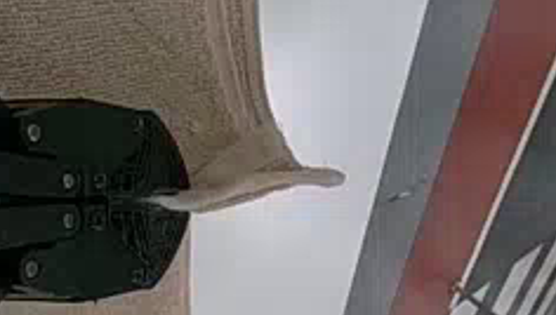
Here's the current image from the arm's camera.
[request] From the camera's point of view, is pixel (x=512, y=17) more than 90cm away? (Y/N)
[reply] Y
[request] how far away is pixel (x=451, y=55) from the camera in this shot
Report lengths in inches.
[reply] 76.7in
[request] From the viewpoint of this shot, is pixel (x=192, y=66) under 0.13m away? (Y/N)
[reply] N
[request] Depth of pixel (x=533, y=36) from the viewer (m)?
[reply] 2.321m
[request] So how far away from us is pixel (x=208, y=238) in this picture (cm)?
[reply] 37.1cm
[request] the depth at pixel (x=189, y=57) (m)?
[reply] 0.297m
